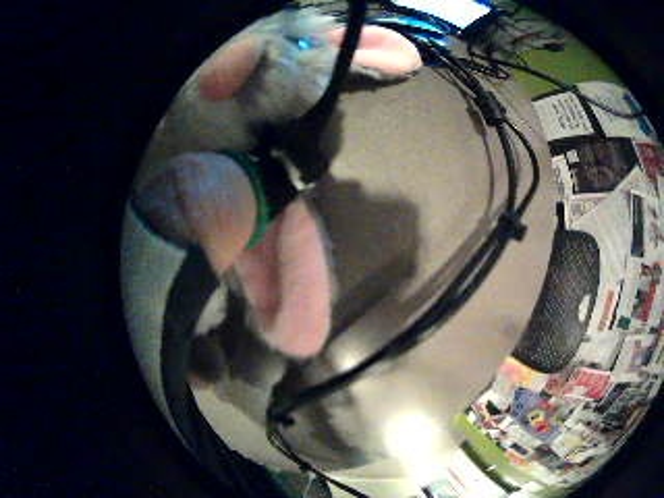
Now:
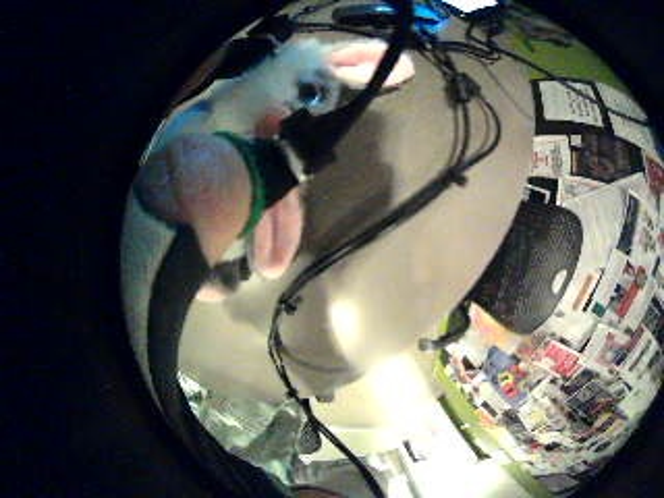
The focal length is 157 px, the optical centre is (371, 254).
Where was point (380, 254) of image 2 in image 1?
[412, 360]
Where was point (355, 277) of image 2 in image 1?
[375, 392]
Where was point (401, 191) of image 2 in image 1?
[442, 265]
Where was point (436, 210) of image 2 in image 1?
[485, 282]
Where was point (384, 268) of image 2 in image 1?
[417, 375]
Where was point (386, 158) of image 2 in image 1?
[418, 214]
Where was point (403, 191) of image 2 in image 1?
[444, 264]
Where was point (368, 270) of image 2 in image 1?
[393, 383]
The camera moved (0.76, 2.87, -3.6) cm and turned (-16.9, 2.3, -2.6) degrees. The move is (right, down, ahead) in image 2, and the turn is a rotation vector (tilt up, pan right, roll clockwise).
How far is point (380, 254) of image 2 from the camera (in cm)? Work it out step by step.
In image 1: (412, 360)
Lens distortion: too large to triangulate
Depth by eye: about 10.8 cm
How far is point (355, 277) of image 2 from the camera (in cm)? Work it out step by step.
In image 1: (375, 392)
Lens distortion: too large to triangulate
Depth by eye: about 10.8 cm
